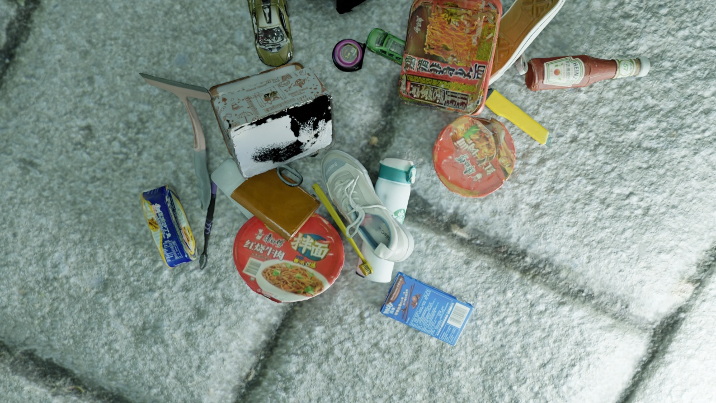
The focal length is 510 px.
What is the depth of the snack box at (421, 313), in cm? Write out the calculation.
Edges: (388, 292), (464, 327)
True size parallel to the image plane ≈ 15.8 cm
Size in pixels = √((464 - 388)² + (327 - 292)²) = 84 px
Distance from the camera = focal length · true size / size in pixels = 510 · 15.8 / 84 = 95.9 cm
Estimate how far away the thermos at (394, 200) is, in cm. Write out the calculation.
Edges: (401, 158), (373, 281)
True size parallel to the image plane ≈ 23.0 cm
Size in pixels = √((401 - 373)² + (281 - 158)²) = 126 px
Distance from the camera = focal length · true size / size in pixels = 510 · 23.0 / 126 = 93.1 cm
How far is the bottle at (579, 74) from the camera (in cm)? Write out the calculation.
Edges: (524, 74), (650, 66)
True size parallel to the image plane ≈ 22.2 cm
Size in pixels = √((650 - 524)² + (74 - 66)²) = 126 px
Distance from the camera = focal length · true size / size in pixels = 510 · 22.2 / 126 = 89.9 cm
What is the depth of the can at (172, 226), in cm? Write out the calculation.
Edges: (155, 188), (183, 263)
True size parallel to the image plane ≈ 14.5 cm
Size in pixels = √((183 - 155)² + (263 - 188)²) = 80 px
Distance from the camera = focal length · true size / size in pixels = 510 · 14.5 / 80 = 92.4 cm
